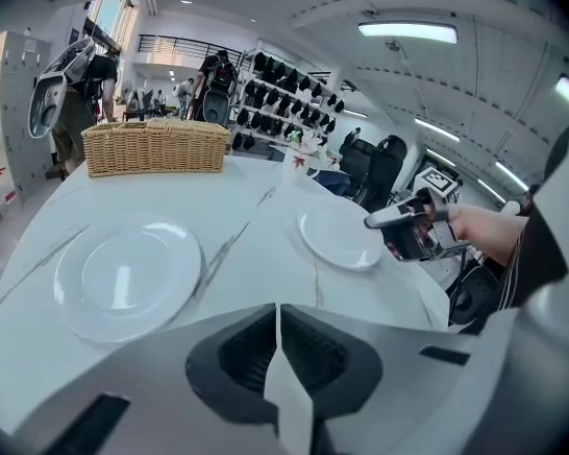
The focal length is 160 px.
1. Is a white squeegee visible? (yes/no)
no
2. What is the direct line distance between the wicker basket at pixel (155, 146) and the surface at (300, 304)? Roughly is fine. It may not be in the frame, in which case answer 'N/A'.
373 mm
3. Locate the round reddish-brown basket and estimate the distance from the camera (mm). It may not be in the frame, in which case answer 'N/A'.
N/A
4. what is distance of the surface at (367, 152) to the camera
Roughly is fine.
2008 mm
